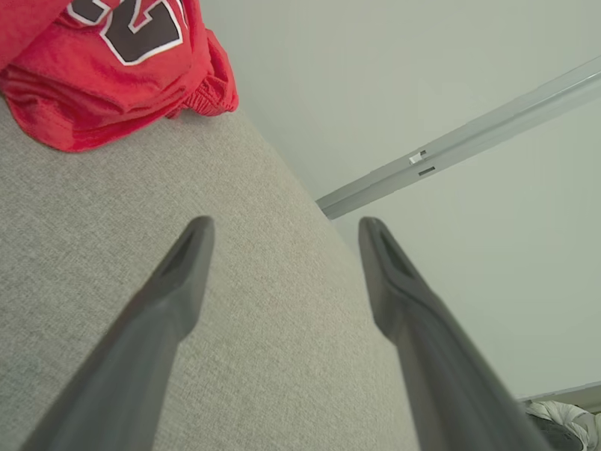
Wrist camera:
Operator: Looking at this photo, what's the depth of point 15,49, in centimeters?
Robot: 14.6cm.
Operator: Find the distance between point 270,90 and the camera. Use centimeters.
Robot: 69.8cm.
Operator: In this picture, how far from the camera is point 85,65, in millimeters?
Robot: 177mm.
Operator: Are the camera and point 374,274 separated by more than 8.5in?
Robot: No.
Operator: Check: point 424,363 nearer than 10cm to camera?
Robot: Yes.
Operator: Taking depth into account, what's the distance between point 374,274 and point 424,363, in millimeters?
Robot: 26mm.
